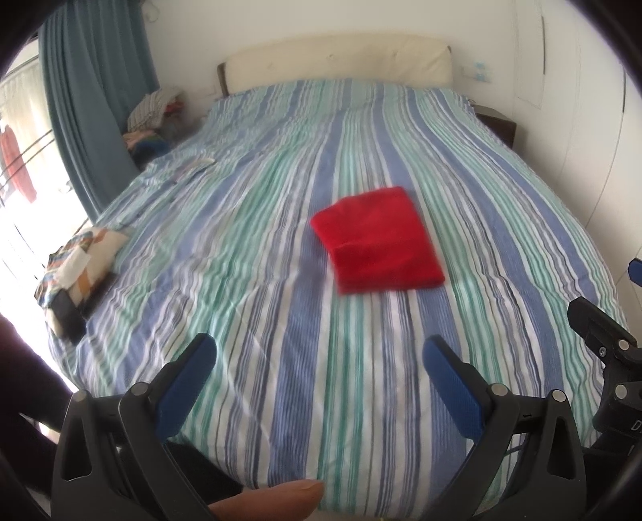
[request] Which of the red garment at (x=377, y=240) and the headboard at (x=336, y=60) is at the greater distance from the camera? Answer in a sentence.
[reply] Of the red garment at (x=377, y=240) and the headboard at (x=336, y=60), the one sitting further away is the headboard.
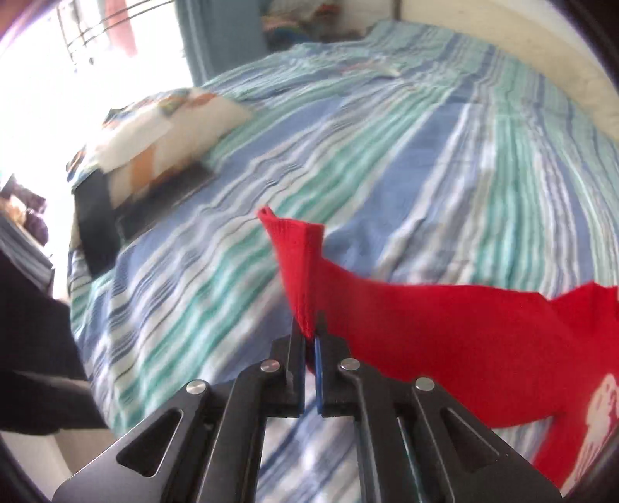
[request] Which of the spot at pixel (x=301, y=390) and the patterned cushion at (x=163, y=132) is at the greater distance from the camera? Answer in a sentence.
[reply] Of the spot at pixel (x=301, y=390) and the patterned cushion at (x=163, y=132), the one sitting further away is the patterned cushion at (x=163, y=132).
